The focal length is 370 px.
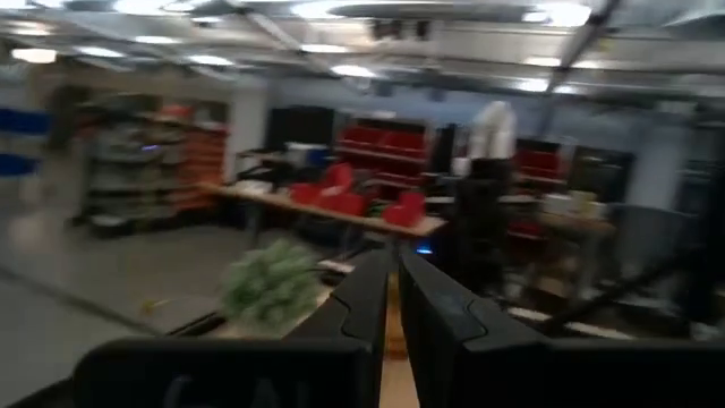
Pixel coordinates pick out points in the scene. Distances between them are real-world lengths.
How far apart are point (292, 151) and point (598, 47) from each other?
3.334 m

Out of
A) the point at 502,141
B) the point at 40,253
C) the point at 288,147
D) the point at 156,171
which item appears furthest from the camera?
the point at 288,147

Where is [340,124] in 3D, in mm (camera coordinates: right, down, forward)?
(-289, -964, 4241)

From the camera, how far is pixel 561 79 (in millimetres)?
3907

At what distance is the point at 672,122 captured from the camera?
3748 mm

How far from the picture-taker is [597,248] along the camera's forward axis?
6.968 ft

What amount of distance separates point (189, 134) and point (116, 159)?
75.2 centimetres

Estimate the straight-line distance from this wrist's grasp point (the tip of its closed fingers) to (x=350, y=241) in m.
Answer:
3.117

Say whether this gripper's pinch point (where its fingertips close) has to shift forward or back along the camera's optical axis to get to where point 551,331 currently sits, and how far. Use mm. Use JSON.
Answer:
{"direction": "forward", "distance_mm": 573}

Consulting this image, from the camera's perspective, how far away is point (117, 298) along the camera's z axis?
2.460m

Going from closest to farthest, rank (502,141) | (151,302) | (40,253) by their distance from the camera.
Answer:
(502,141) < (151,302) < (40,253)

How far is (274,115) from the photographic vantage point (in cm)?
464.3

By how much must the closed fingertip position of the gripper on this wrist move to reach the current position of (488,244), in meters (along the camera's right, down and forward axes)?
(0.222, 0.050, 0.580)

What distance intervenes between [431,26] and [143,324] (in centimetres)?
341.0

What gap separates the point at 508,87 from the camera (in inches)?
165.98

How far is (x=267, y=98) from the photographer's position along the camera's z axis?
15.977 feet

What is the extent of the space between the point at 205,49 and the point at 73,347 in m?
3.640

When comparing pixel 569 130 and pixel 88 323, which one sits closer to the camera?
pixel 88 323

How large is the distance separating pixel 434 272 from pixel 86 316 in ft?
9.275

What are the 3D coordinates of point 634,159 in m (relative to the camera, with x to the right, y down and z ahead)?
(2.842, -0.510, 3.828)

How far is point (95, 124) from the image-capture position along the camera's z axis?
138.54 inches

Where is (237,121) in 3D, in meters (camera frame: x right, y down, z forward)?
(-1.623, -1.086, 4.635)

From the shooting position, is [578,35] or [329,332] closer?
[329,332]

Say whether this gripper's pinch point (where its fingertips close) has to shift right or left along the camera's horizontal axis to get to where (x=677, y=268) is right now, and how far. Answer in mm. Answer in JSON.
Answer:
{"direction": "right", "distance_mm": 525}

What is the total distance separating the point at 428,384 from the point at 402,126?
13.121 ft

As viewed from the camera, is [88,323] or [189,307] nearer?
[88,323]

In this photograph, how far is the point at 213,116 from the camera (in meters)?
4.477
